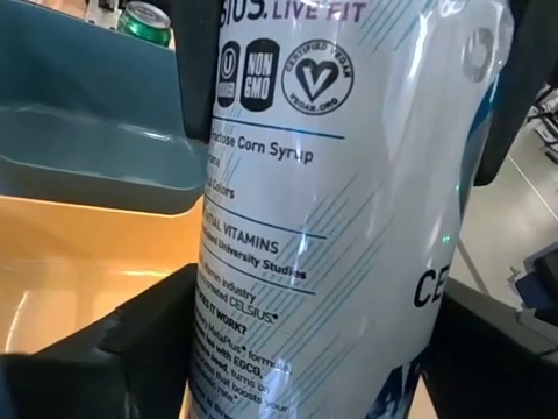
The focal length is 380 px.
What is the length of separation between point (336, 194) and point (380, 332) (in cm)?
2.7

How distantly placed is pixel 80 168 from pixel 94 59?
0.125m

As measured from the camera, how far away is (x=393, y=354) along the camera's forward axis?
0.072 metres

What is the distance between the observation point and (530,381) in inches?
2.38

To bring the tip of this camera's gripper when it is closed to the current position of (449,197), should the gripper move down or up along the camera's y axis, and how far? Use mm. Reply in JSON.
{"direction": "up", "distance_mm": 22}

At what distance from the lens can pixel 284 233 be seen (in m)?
0.067

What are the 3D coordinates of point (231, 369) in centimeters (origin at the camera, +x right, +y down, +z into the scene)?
(-1.0, 3.2, 7.5)

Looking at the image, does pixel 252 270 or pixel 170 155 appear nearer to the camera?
pixel 252 270

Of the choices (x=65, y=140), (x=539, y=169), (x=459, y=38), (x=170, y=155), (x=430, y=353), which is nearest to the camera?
(x=459, y=38)

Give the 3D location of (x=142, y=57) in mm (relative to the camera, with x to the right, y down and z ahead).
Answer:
(-161, -178, 438)

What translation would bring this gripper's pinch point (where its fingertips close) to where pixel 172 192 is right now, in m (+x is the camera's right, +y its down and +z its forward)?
(-0.110, -0.036, 0.251)

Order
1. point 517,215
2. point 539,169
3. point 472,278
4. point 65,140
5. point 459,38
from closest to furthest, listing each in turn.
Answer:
point 459,38, point 65,140, point 472,278, point 517,215, point 539,169

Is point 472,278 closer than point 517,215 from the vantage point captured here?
Yes

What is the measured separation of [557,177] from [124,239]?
4838 mm

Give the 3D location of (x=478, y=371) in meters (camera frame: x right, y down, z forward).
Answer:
(0.038, 0.031, 0.073)

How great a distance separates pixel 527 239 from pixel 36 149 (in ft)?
10.459

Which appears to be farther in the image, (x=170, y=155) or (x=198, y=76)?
(x=170, y=155)

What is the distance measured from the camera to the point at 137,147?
1.583 ft

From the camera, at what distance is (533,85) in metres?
0.076

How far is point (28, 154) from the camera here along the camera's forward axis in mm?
400

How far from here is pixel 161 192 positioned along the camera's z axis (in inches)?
14.08

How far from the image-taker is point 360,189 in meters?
0.064

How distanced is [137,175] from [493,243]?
2.626 m

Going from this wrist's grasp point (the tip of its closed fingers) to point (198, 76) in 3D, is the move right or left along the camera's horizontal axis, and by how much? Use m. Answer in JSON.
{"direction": "left", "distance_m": 0.023}

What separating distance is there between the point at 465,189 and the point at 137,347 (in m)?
0.066

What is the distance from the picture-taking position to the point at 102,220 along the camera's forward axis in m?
0.324

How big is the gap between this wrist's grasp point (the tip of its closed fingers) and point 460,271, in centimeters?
231.2
